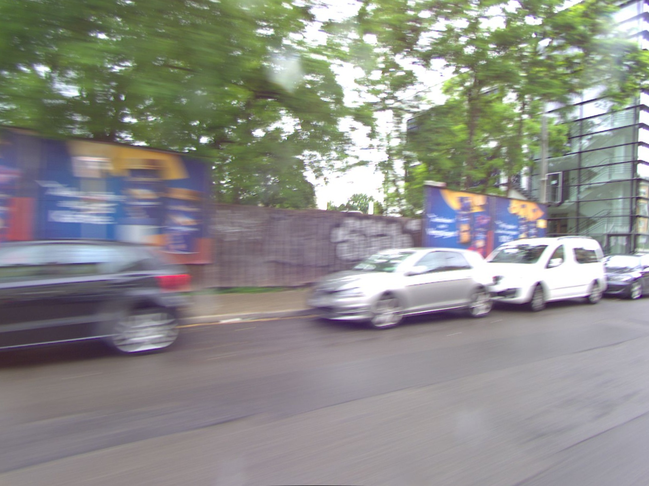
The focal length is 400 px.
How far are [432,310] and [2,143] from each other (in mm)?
9284

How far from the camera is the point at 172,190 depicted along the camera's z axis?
371 inches

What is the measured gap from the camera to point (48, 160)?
8.11 metres

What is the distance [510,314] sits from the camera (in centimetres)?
830

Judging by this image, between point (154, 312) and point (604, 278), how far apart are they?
1297cm

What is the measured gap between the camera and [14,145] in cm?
784

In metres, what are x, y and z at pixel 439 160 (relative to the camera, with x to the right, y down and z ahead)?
(3.91, -2.69, 13.72)

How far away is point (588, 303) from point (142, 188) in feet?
36.5

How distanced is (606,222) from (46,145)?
29.0 m

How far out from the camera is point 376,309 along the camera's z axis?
6.97 metres

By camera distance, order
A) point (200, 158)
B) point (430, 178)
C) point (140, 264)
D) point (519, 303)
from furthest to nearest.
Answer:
point (430, 178), point (519, 303), point (200, 158), point (140, 264)

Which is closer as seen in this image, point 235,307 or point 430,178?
point 235,307

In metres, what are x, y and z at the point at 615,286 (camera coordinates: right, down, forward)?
(8.86, 1.30, 12.28)

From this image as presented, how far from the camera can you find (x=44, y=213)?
26.5 feet

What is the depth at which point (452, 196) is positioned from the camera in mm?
14671

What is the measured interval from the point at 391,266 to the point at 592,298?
7.03 metres

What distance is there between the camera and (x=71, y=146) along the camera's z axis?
8.31 m

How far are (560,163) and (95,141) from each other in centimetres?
3177

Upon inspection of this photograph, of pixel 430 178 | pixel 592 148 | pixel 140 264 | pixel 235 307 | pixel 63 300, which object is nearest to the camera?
pixel 63 300

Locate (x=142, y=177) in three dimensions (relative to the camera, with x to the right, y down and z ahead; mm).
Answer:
(-4144, -1436, 9065)

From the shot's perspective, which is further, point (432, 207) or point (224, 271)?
point (432, 207)

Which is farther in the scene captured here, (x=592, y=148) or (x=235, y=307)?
(x=592, y=148)

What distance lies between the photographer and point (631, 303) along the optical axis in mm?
10221
